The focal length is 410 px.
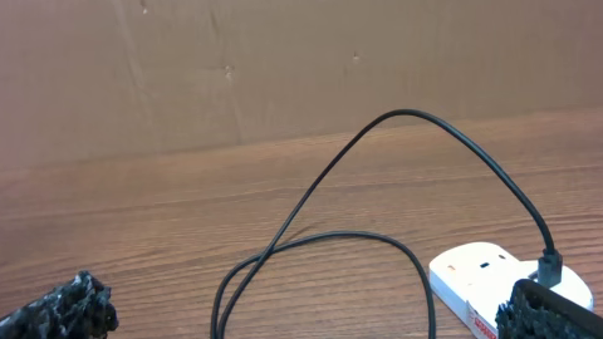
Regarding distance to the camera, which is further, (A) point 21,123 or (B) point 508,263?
(A) point 21,123

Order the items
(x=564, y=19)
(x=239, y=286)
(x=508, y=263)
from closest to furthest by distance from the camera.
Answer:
(x=508, y=263), (x=239, y=286), (x=564, y=19)

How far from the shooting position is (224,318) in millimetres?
339

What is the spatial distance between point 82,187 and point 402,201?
466 mm

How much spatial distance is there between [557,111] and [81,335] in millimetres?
660

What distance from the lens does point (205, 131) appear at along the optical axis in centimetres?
65.9

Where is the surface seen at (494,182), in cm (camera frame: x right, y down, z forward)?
(21.3, 1.4, 44.5)

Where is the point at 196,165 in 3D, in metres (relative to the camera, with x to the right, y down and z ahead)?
(-0.156, -0.007, 0.614)

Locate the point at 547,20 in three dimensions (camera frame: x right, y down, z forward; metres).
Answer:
(0.336, -0.204, 0.535)

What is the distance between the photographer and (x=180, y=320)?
34.7cm

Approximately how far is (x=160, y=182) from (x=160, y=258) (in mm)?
179

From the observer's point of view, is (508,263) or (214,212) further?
(214,212)

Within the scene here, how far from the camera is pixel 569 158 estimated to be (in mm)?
464

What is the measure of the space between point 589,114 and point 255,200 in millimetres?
475

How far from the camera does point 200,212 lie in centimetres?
49.5

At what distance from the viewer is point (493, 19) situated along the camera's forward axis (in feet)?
1.78

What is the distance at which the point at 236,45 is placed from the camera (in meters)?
0.59

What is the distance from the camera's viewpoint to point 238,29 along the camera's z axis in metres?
0.58

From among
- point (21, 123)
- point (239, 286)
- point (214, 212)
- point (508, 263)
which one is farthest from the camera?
point (21, 123)

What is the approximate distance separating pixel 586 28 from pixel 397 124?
28.6cm

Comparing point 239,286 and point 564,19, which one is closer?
point 239,286

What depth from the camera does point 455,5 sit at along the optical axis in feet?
1.77

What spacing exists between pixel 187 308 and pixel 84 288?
29.2 cm
